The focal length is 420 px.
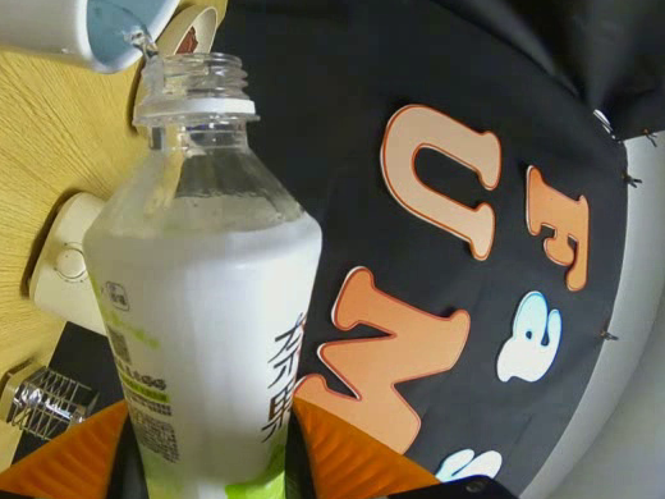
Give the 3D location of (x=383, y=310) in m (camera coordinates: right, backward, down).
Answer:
(0.084, -0.669, 0.111)

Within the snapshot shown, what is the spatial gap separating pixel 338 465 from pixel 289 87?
0.688 meters

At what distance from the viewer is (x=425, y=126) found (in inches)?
30.51

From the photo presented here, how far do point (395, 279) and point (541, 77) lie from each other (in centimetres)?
82.8

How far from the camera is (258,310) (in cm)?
8.5

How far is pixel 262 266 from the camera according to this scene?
81 millimetres

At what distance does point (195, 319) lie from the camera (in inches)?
3.13

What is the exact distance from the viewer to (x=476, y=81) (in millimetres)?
858

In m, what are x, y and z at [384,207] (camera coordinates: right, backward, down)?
(0.089, -0.702, -0.078)

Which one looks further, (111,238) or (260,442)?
(260,442)

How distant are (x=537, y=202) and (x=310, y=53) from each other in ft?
2.068

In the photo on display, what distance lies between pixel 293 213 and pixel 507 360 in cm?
86.9

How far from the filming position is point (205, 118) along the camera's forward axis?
0.085 meters

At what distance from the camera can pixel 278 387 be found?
101mm

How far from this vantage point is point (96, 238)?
7.8cm

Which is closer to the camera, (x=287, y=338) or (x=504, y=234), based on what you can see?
(x=287, y=338)

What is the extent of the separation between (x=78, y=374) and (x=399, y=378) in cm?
50.5

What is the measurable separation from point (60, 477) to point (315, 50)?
794 millimetres

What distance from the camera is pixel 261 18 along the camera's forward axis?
665 mm

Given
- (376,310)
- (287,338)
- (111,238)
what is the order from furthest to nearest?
1. (376,310)
2. (287,338)
3. (111,238)

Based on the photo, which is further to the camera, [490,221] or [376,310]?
[490,221]

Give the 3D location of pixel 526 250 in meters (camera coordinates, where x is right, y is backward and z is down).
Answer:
(0.436, -0.863, 0.008)

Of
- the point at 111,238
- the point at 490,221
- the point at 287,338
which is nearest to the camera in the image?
the point at 111,238
